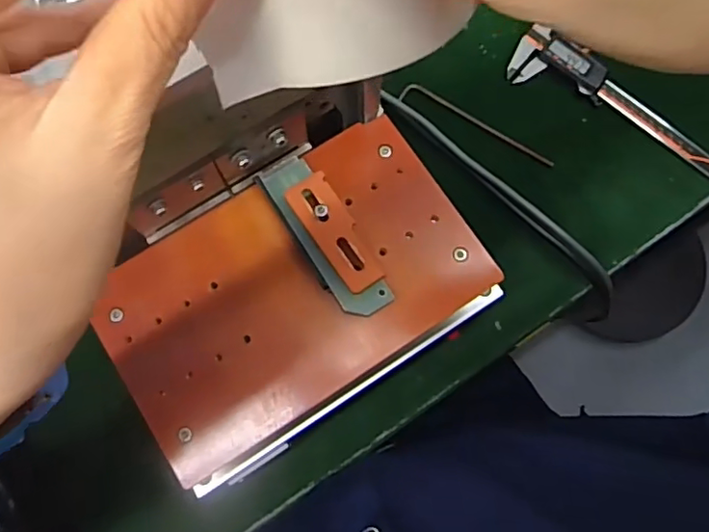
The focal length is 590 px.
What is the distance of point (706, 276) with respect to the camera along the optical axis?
122.7cm

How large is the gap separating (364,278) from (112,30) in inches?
9.58

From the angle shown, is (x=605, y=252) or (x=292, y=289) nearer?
(x=292, y=289)

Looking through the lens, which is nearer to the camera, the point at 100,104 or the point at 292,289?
the point at 100,104

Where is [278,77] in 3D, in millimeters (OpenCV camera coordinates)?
(-21, -53, 164)

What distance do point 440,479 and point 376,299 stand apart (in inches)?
4.33

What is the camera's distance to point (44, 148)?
0.398ft

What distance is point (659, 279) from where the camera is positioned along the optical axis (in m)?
1.140

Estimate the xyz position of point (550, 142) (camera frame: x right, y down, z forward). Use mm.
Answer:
(169, -107, 504)

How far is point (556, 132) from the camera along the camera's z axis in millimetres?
505

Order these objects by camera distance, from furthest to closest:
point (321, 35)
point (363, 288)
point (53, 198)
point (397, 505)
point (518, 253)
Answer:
point (518, 253), point (363, 288), point (397, 505), point (321, 35), point (53, 198)

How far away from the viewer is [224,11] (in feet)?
0.491

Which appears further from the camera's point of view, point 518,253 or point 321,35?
point 518,253

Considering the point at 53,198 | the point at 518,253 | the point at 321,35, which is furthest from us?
the point at 518,253

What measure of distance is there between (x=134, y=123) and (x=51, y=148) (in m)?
0.019

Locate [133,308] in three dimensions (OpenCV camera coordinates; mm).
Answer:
(-137, 27, 362)

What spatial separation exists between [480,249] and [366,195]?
0.080 m

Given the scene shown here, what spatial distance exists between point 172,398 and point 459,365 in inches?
8.87

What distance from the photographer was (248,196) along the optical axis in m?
0.377

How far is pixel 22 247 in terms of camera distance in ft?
0.413

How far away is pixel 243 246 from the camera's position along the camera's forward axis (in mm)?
369

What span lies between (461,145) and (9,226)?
423mm

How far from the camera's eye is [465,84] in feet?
1.671
